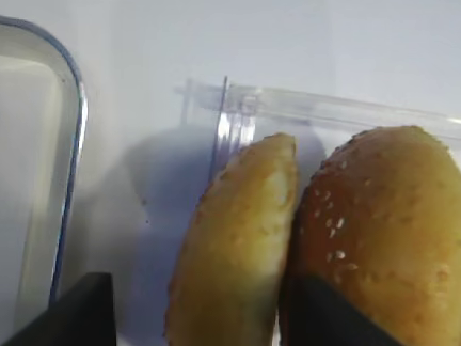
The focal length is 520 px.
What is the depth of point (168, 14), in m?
0.215
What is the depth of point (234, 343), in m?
0.124
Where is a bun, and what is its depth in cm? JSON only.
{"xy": [223, 288], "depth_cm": 12.5}
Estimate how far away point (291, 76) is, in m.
0.216
